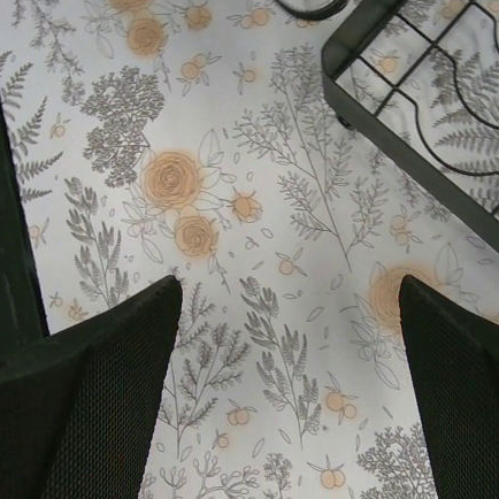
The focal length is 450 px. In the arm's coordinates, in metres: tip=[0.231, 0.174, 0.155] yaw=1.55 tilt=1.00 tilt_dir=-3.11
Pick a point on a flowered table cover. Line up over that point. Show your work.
Flowered table cover: pixel (183, 151)
Where the gripper would land: (308, 285)
Error right in the picture ~ -0.086 m
Error up in the picture ~ 0.090 m
Picture right, in the arm's axes = (cos(yaw), sin(yaw)) = (cos(1.55), sin(1.55)) = (0.021, 1.000)
Picture up, in the arm's axes = (-sin(yaw), cos(yaw)) = (-1.000, 0.021)
Move = error right * picture right + error up * picture up = -0.086 * (0.021, 1.000) + 0.090 * (-1.000, 0.021) = (-0.092, -0.084) m
Target = tip + move = (0.231, 0.174) + (-0.092, -0.084) = (0.139, 0.090) m
Length of the move = sqrt((-0.092)**2 + (-0.084)**2) = 0.125 m
Lined up already (within 0.02 m)? 0.125 >= 0.02, so no
